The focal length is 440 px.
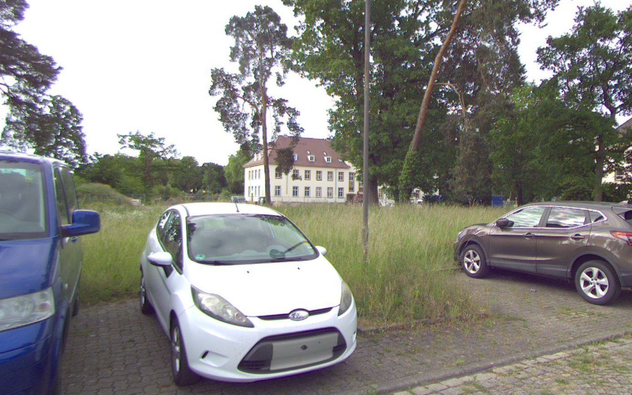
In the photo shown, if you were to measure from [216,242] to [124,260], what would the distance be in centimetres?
270

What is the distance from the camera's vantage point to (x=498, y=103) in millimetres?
27999

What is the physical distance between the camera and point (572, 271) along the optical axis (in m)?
7.09

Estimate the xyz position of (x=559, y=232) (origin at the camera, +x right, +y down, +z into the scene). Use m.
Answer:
(4.14, 0.58, 7.21)

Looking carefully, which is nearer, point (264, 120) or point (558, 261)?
point (558, 261)

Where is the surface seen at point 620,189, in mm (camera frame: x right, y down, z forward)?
(29674, -767, 40806)

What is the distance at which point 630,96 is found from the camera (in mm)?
32758

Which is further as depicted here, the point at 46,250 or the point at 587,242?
the point at 587,242

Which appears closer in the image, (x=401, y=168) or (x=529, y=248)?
(x=529, y=248)

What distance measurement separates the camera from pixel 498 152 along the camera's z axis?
59240 mm

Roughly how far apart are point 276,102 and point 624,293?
143 feet

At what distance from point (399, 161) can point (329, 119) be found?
7.58 m

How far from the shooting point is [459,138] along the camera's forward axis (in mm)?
28587

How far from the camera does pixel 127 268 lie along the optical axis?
7.53m

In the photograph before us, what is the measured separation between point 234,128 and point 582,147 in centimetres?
3517

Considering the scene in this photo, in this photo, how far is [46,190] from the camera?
3859 millimetres

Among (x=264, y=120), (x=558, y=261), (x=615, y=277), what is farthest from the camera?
(x=264, y=120)

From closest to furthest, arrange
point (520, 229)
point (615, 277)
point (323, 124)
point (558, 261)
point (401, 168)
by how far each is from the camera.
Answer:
point (615, 277) → point (558, 261) → point (520, 229) → point (401, 168) → point (323, 124)

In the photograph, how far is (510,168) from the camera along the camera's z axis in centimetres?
5739

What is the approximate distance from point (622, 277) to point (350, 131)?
3036 cm

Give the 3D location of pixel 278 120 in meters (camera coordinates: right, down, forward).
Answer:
(-4.10, -8.31, 50.24)

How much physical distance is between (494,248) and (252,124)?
43.7 m

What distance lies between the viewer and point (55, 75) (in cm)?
4059
